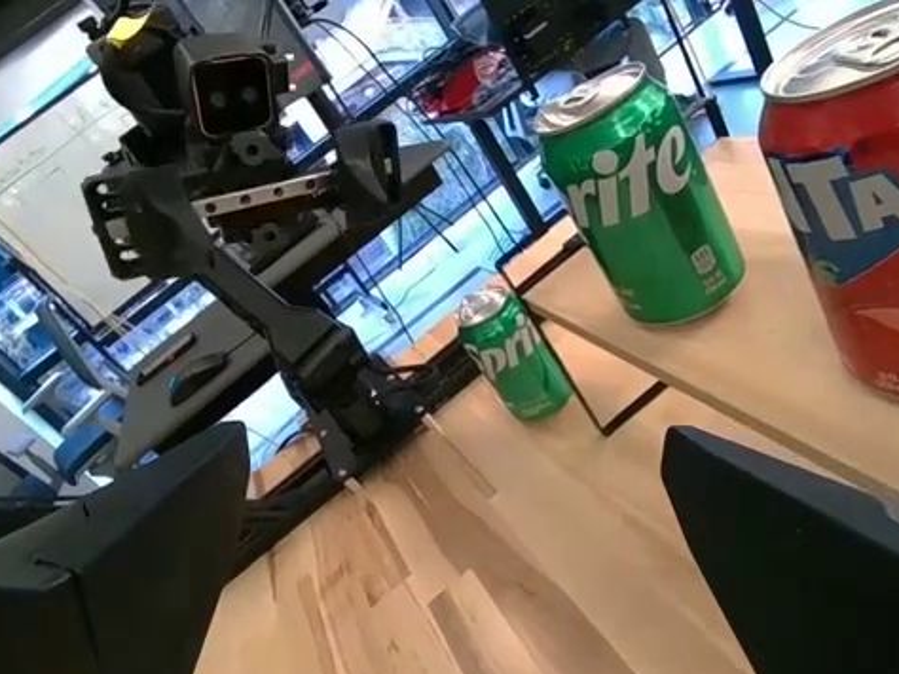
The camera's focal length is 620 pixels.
(1) What's the depth to the green can at pixel 619,149?
Solution: Roughly 10.8 inches.
(2) From the image, estimate how long the green can at pixel 619,149 really is.
Solution: Roughly 5.1 inches.
